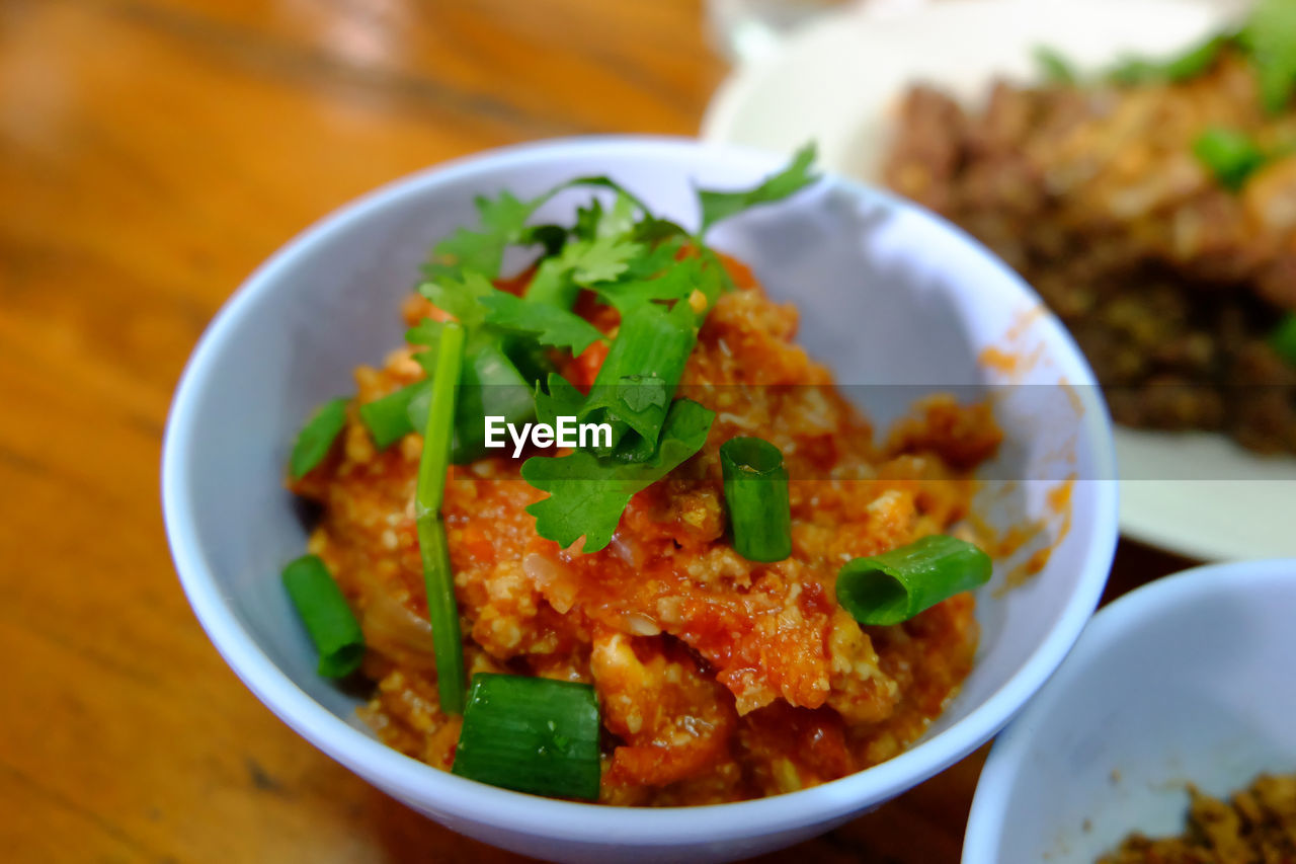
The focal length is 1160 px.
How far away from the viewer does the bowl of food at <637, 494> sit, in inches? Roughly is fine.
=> About 5 inches from the camera.
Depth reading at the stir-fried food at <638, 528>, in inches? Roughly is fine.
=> Estimated at 5 inches.
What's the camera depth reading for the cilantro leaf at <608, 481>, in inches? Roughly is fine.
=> It's about 5 inches away.
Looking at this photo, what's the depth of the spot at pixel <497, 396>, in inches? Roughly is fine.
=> It's roughly 6 inches from the lens.
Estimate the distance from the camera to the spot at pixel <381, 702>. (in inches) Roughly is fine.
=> The spot at pixel <381, 702> sits about 6 inches away.
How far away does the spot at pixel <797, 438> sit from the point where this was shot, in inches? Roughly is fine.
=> About 6 inches.
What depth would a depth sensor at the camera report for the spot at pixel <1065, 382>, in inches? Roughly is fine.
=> 6 inches, roughly.
